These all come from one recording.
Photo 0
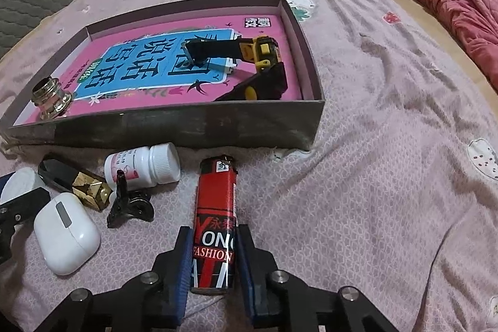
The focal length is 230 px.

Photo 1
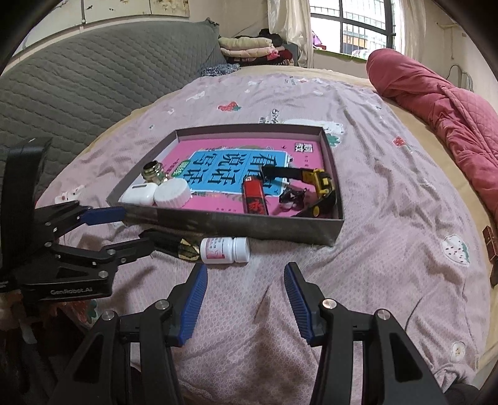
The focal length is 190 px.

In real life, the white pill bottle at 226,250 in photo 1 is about 49 mm long.
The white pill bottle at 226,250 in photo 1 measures 27 mm across.
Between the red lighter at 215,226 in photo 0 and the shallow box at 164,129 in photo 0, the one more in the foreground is the red lighter.
